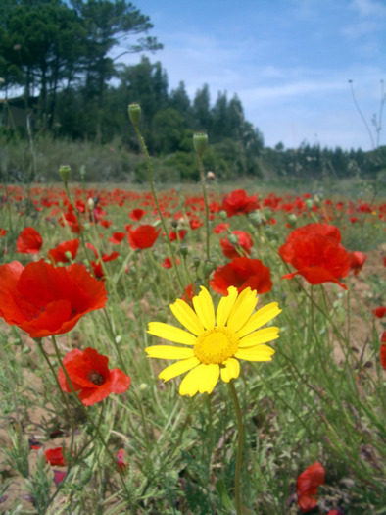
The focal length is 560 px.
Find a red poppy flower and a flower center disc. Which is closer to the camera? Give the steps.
Red poppy flower: pixel (91, 376), depth ≈ 30.7 cm
Flower center disc: pixel (216, 345), depth ≈ 21.2 cm
Depths: 21.2 < 30.7
Closer: flower center disc
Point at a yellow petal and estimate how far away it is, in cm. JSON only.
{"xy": [169, 352], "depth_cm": 21.6}
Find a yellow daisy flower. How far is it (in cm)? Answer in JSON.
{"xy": [214, 338], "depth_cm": 21.6}
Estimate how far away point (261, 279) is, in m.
0.298
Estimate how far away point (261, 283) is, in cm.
30.0
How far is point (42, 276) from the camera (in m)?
0.252
